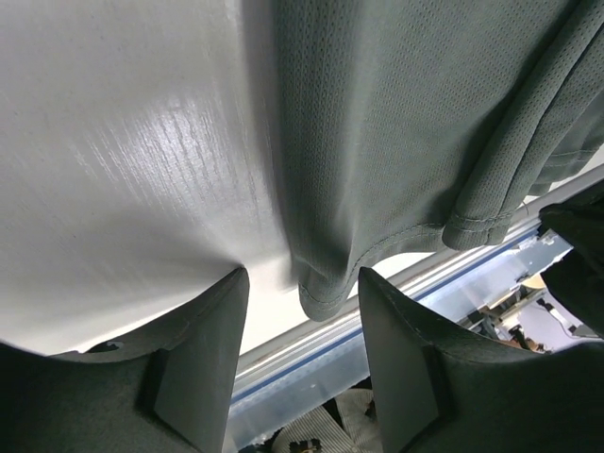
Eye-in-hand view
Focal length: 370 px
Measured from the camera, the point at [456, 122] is 11.6cm away.
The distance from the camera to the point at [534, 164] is 13.3cm.
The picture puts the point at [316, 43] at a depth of 6.9cm.
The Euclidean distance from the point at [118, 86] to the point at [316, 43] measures 3.7cm.
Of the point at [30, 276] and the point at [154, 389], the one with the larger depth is the point at [30, 276].
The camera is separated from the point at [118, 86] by 6.4cm.
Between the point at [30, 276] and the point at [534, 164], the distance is 16.5cm.
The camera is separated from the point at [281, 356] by 27.5cm.
